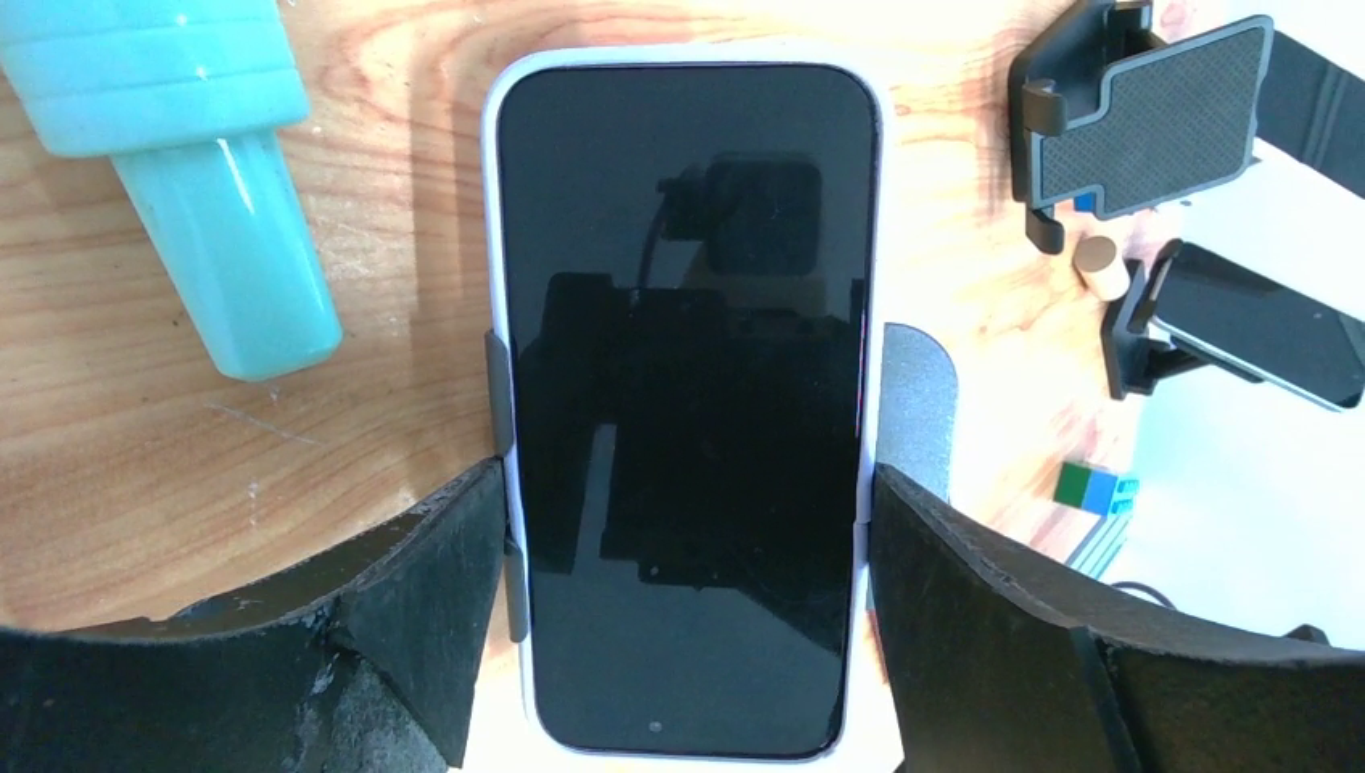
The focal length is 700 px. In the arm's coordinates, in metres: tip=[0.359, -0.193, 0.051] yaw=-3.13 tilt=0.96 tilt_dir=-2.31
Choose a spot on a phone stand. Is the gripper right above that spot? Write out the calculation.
Phone stand: at (1130, 105)
Going straight down, the gripper lands at: (688, 474)
Gap right in the picture ≈ 0.239 m
Gap up in the picture ≈ 0.100 m
Picture right, in the arm's axes = (cos(yaw), sin(yaw)) = (cos(-3.13), sin(-3.13)) = (-1.000, -0.012)
Picture up, in the arm's axes = (-sin(yaw), cos(yaw)) = (0.012, -1.000)
Move = gap right × picture right + gap up × picture up = 0.239 × (-1.000, -0.012) + 0.100 × (0.012, -1.000) = (-0.238, -0.103) m
Target = tip + move = (0.359, -0.193) + (-0.238, -0.103) = (0.121, -0.296) m
Distance to move = √((-0.238)² + (-0.103)²) = 0.259 m
Lined up (within 0.02 m)? 0.259 ≥ 0.02, so no
